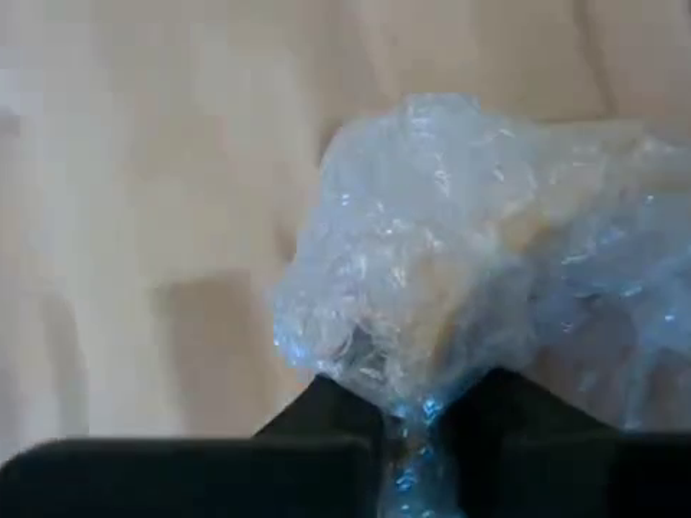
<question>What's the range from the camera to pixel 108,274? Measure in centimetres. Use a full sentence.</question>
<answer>In this image, the depth of pixel 108,274 is roughly 22.1 centimetres.</answer>
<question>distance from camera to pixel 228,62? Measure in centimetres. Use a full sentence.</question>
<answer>Pixel 228,62 appears at a camera distance of 22.5 centimetres.</answer>
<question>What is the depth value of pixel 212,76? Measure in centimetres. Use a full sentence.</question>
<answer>Looking through the camera, pixel 212,76 is about 22.5 centimetres away.</answer>
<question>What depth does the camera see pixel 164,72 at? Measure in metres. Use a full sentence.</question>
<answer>Pixel 164,72 is at a depth of 0.228 metres.</answer>
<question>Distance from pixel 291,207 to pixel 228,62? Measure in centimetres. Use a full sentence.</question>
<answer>The real-world distance between pixel 228,62 and pixel 291,207 is approximately 7.8 centimetres.</answer>
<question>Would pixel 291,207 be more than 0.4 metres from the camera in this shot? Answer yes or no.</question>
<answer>no</answer>
